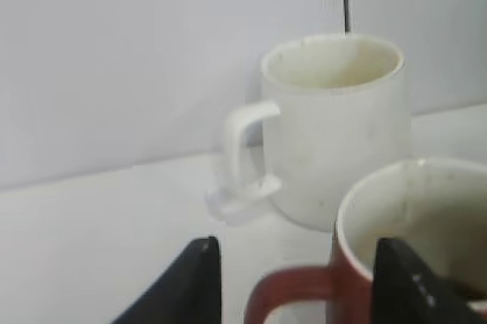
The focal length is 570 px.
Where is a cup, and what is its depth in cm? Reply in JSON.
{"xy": [332, 112], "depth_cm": 29.6}
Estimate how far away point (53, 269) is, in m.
0.321
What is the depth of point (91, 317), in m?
0.287
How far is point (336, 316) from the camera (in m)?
0.212
